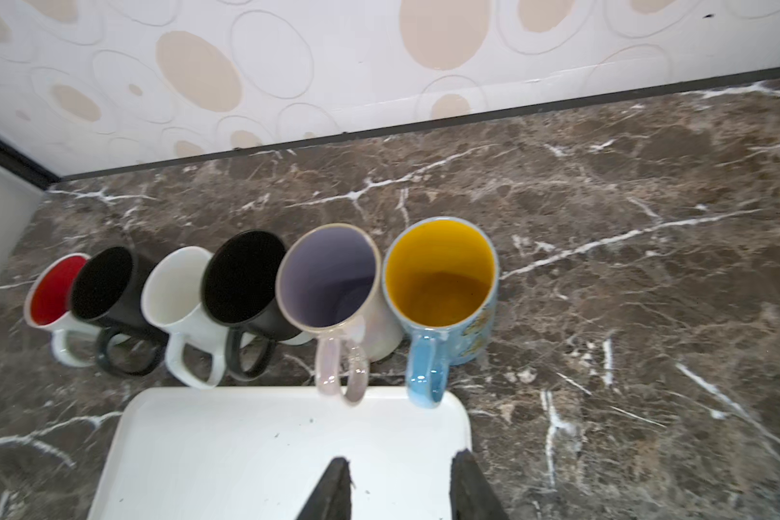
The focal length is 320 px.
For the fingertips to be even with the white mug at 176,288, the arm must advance 0.252 meters.
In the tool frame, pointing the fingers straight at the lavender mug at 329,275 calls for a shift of 0.066 meters to the left and 0.046 meters down.
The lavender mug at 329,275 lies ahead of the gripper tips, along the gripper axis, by 0.227 meters.
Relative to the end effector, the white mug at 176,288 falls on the left.
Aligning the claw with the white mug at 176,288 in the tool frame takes 0.239 meters to the left and 0.072 meters down.
